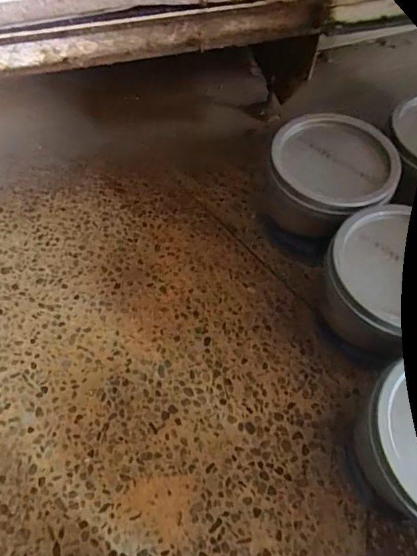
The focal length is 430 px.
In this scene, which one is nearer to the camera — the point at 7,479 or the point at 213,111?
the point at 7,479

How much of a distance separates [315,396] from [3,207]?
0.41 m

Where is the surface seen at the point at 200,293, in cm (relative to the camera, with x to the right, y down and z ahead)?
(-0.9, 1.6, 46.6)

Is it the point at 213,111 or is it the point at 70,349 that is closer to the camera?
the point at 70,349

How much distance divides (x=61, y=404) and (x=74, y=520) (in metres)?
0.10

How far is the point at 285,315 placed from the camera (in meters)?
0.45

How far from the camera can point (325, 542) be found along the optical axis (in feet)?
1.15

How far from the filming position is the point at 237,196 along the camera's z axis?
1.747ft

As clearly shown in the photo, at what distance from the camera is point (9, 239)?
49.4 cm

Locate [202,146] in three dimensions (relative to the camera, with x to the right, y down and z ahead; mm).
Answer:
(-8, -174, 575)

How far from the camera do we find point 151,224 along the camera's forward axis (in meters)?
0.51

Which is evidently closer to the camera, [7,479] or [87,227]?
[7,479]

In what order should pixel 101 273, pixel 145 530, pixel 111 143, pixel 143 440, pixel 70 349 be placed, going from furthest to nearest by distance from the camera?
pixel 111 143 > pixel 101 273 > pixel 70 349 > pixel 143 440 > pixel 145 530

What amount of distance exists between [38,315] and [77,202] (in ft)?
0.49

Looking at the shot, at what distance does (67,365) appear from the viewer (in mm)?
422

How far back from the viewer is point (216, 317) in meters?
0.45

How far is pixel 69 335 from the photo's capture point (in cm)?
43.7

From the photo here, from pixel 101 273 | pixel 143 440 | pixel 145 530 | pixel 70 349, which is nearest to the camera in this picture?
pixel 145 530

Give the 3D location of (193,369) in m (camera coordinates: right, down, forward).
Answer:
(-0.015, 0.089, 0.423)

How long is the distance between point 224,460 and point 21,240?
323 mm

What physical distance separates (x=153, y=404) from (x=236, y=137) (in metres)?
0.37

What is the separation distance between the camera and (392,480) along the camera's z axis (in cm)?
27.9

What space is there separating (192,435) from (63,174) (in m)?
0.35
